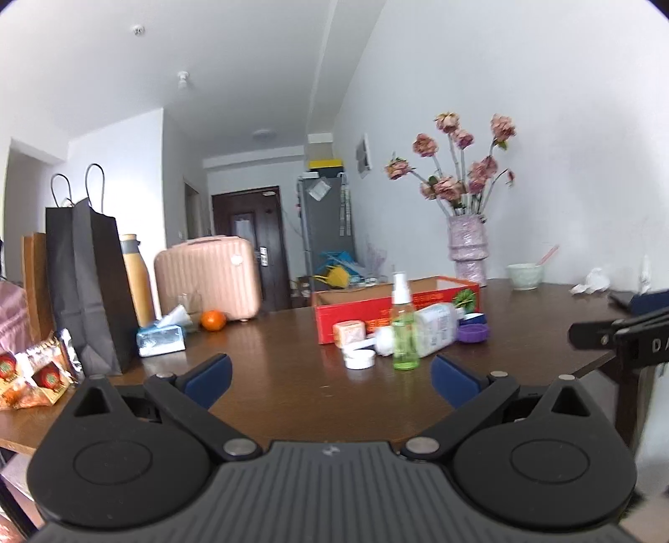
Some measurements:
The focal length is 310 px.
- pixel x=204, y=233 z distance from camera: 4.36 m
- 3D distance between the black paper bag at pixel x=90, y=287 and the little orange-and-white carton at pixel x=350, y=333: 0.46 m
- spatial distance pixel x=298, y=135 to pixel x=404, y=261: 3.03 m
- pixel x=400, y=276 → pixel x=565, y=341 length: 0.27 m
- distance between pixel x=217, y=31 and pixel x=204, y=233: 3.13 m
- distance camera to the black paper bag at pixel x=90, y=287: 0.42 m
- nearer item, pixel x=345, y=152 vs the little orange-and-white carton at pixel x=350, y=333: The little orange-and-white carton at pixel x=350, y=333
